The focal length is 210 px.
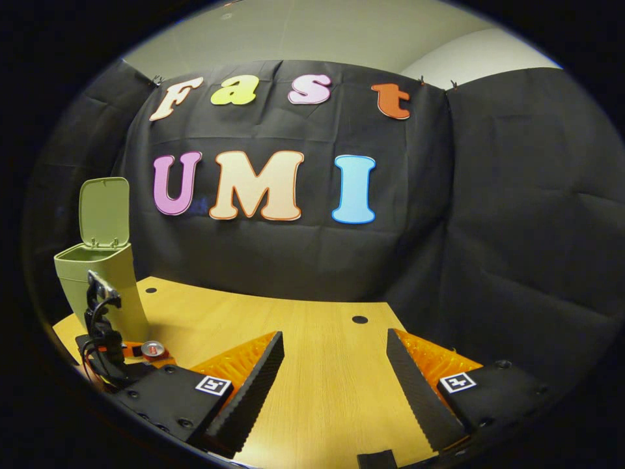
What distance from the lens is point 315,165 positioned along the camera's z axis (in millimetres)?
725

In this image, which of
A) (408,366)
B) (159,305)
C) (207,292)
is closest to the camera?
(408,366)

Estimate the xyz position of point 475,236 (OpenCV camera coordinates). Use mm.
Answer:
(547, -7, 576)

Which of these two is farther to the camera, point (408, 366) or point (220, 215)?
point (220, 215)

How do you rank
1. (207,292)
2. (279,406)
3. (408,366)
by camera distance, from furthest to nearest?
(207,292), (279,406), (408,366)

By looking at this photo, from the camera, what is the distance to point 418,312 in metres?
0.73

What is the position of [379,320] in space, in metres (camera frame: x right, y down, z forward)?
(0.199, 0.291, 0.575)

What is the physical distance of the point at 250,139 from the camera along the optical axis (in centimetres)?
73.8

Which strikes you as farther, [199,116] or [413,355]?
[199,116]

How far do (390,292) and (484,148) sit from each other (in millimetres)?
746

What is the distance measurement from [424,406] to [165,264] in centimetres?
99.7

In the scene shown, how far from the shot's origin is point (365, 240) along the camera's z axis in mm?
715

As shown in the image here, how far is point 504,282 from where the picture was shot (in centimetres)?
42.2

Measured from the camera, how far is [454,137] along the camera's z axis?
0.70 meters

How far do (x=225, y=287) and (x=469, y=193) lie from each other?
1006mm

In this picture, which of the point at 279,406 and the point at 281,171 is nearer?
the point at 279,406

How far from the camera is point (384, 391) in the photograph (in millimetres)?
277

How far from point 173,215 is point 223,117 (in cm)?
50.5

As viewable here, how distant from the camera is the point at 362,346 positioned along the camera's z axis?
43.8 cm

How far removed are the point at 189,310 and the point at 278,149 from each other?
0.69 m

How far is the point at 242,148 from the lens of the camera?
2.421ft

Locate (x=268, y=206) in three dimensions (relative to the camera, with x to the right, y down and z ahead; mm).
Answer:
(-151, -113, 729)

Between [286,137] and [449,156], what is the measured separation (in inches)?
25.82
